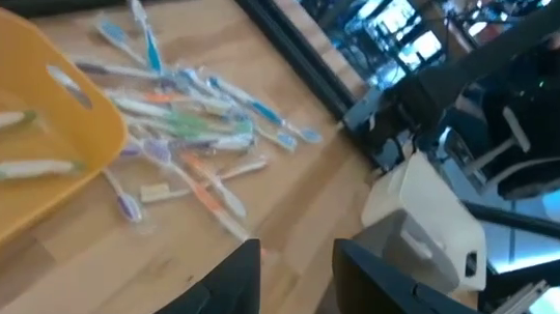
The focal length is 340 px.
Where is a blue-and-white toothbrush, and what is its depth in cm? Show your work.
Position in the image: (307, 134)
Opposite edges: (208, 79), (319, 141)
Apparent span = √((319 − 208)² + (141 − 79)²) = 127 px
Real span ≈ 19.7 cm
Depth = focal length × real span ÷ apparent span = 340 × 19.7 ÷ 127 = 52.7 cm
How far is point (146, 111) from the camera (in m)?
0.359
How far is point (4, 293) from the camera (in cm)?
24.0
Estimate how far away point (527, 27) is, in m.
0.476
